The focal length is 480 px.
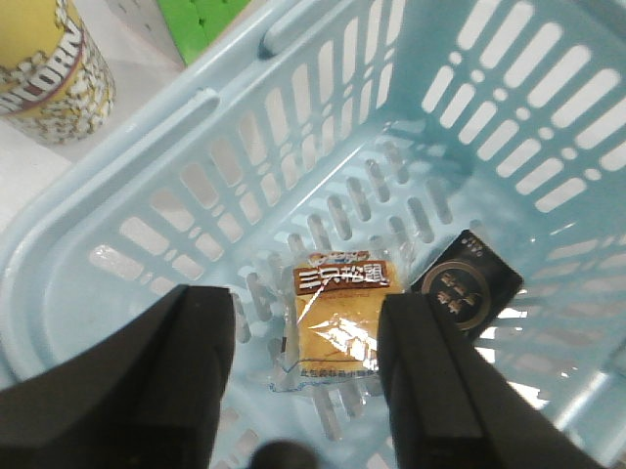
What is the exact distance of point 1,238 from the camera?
193mm

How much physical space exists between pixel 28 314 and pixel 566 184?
316 millimetres

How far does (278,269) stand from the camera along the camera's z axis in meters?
0.373

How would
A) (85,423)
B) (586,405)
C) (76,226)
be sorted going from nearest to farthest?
1. (85,423)
2. (586,405)
3. (76,226)

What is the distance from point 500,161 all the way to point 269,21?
0.219 m

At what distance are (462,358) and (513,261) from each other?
1.010 feet

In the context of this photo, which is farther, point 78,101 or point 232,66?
point 78,101

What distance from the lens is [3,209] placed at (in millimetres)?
389

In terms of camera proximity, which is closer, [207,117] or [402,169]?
[207,117]

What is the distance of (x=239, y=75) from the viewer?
22.5cm

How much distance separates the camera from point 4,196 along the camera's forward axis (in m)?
0.392

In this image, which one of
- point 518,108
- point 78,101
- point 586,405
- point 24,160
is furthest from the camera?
point 24,160

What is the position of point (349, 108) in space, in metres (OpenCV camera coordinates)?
(0.026, -0.074, 0.341)

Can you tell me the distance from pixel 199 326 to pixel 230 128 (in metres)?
0.155

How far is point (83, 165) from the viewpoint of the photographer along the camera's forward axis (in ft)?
0.654

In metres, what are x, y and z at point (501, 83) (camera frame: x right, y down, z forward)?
(0.119, -0.082, 0.307)

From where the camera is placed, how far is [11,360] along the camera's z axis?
18.2 centimetres

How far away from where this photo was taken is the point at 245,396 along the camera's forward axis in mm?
347

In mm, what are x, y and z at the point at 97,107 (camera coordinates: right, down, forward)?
(-174, -84, 388)

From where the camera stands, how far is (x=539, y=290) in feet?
1.095

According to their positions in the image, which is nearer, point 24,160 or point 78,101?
point 78,101

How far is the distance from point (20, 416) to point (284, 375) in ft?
0.984

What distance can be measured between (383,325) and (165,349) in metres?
0.046
